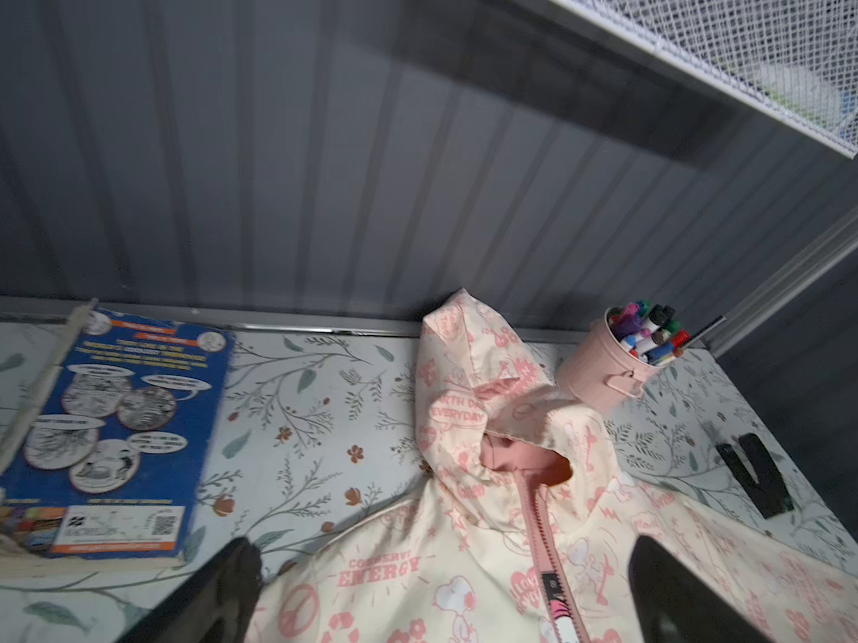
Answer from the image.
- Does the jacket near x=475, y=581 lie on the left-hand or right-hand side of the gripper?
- right
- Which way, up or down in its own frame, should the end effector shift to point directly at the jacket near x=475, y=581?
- down
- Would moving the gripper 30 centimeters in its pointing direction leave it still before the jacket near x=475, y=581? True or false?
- false
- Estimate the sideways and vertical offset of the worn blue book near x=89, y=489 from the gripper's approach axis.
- left 24.7 centimeters; down 12.3 centimeters
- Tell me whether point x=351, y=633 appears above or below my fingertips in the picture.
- below
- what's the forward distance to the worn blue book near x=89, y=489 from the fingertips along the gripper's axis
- 13.3 centimeters
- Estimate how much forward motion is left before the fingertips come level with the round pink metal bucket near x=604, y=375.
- 34.4 centimeters
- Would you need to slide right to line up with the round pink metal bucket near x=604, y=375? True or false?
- true
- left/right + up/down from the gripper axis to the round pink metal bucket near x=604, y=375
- right 20.7 centimeters; down 16.8 centimeters
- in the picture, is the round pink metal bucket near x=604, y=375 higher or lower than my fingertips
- higher
